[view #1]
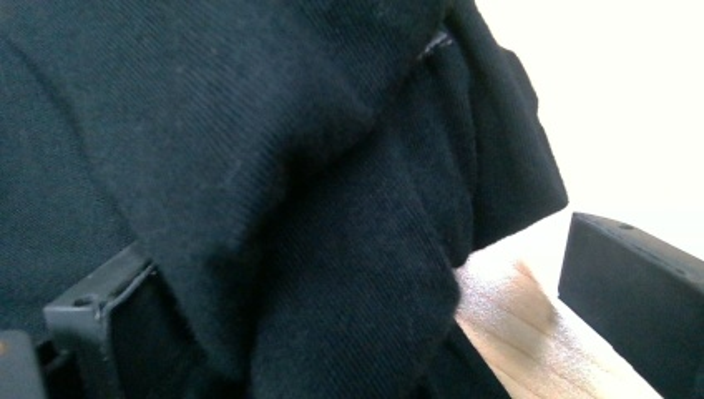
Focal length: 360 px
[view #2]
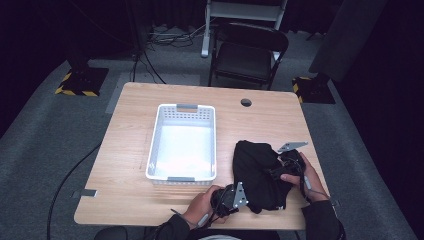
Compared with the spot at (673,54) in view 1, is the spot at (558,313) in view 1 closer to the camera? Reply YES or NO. YES.
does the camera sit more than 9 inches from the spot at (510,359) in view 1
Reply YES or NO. NO.
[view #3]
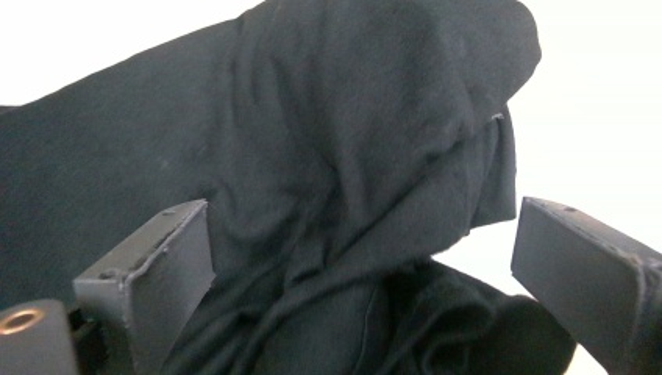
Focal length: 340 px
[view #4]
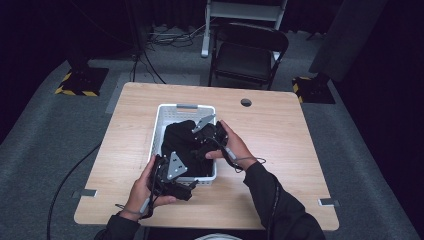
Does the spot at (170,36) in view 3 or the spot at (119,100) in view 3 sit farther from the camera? The spot at (170,36) in view 3.
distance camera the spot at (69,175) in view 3 About 4.4 inches.
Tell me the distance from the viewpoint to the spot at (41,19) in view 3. About 7.3 inches.
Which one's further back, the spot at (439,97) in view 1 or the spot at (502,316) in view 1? The spot at (502,316) in view 1.
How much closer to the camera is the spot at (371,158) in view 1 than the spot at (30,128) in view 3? 2.1 inches.
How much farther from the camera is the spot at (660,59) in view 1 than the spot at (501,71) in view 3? 1.3 inches.
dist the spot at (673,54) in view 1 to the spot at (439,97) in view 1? About 5.1 inches.
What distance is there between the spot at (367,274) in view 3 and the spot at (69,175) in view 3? About 4.0 inches.
